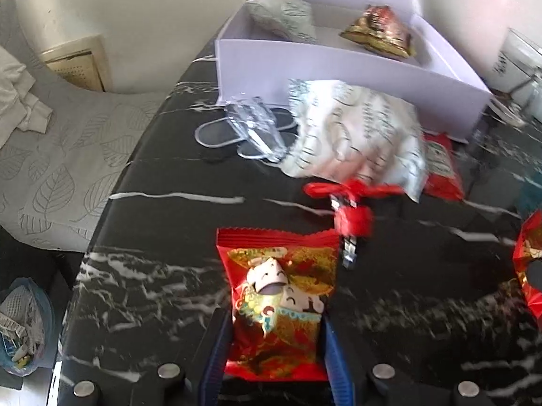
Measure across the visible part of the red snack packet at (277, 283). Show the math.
True size ≈ 6.3 cm
Opposite edges: (276, 380), (278, 230)
Size in pixels = √((278 − 276)² + (380 − 230)²) = 150 px
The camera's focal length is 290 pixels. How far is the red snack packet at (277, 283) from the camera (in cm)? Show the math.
Distance = focal length × true size / size in pixels = 290 × 6.3 / 150 = 12.2 cm
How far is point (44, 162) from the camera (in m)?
0.507
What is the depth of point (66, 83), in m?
0.587
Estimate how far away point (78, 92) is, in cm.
62.1
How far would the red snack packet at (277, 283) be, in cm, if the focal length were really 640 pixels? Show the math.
Distance = focal length × true size / size in pixels = 640 × 6.3 / 150 = 26.9 cm
